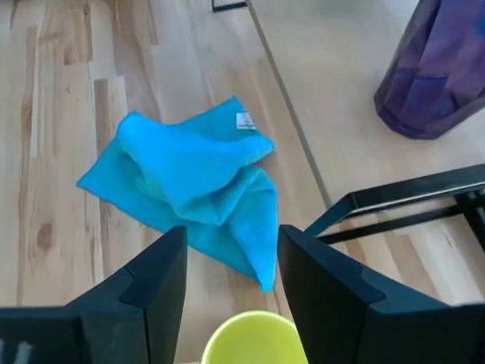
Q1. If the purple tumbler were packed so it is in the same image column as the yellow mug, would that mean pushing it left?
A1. yes

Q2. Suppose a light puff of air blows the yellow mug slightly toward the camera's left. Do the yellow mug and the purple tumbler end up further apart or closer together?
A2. further apart

